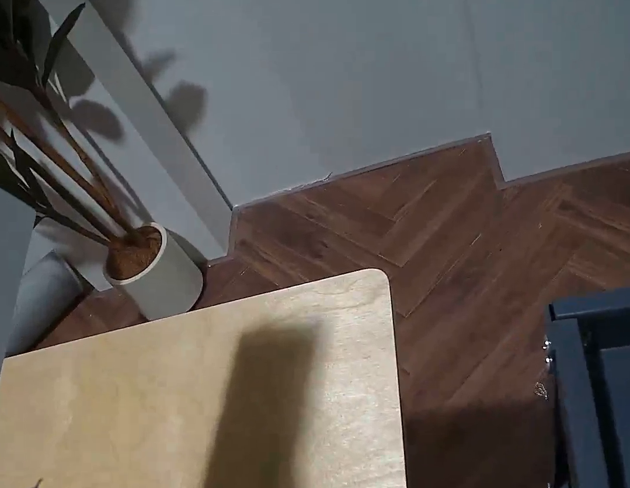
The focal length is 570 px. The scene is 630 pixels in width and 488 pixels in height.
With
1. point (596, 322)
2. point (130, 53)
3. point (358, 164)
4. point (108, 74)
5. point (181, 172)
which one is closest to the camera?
point (596, 322)

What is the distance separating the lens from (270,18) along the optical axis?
55.89 inches

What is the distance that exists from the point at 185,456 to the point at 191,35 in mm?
1226

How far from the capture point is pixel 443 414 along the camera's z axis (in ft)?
3.855

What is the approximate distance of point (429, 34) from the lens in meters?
1.455

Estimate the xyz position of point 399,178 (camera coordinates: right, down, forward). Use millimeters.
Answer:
(239, -184, 1665)

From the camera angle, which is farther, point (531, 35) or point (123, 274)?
point (123, 274)

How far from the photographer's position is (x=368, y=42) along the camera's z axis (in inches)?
58.04

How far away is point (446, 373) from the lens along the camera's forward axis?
48.58 inches

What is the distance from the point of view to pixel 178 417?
48.1 cm

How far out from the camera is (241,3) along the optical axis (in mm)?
1391

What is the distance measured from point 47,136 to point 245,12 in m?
0.565

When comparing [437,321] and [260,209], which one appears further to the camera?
[260,209]

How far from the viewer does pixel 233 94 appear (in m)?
1.575

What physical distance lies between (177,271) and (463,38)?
3.053 ft

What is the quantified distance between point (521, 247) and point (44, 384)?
1129 mm

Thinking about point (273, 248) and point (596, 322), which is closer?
point (596, 322)

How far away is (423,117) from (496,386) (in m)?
0.785

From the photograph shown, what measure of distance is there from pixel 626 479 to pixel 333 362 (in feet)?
0.771

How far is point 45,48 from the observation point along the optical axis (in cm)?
122.8

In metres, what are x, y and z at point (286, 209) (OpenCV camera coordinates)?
(-0.078, -0.109, 1.758)

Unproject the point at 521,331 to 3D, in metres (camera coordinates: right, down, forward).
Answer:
(0.446, 0.180, 1.240)

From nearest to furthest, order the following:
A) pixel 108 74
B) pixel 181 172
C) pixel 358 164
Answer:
pixel 108 74 → pixel 181 172 → pixel 358 164
